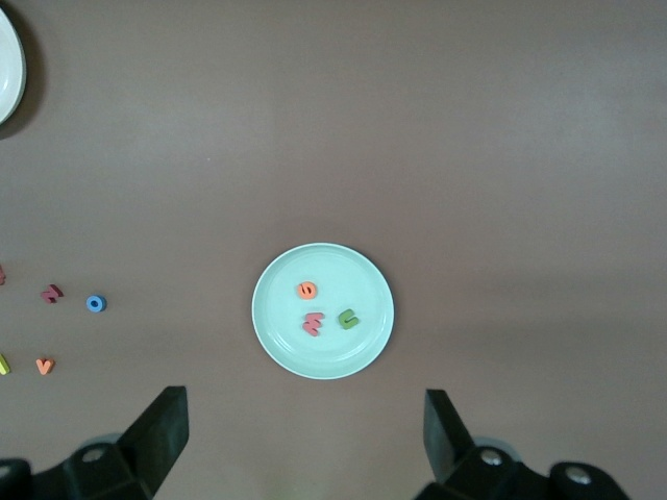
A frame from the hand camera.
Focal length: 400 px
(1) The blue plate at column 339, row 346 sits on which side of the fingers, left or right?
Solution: right
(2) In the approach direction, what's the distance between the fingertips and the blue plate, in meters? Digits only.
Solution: 0.413
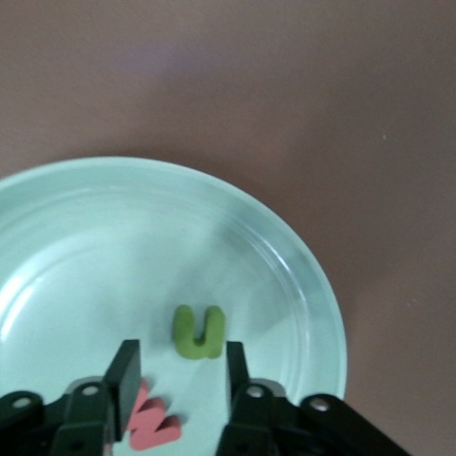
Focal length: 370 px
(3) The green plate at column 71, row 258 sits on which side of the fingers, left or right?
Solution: left
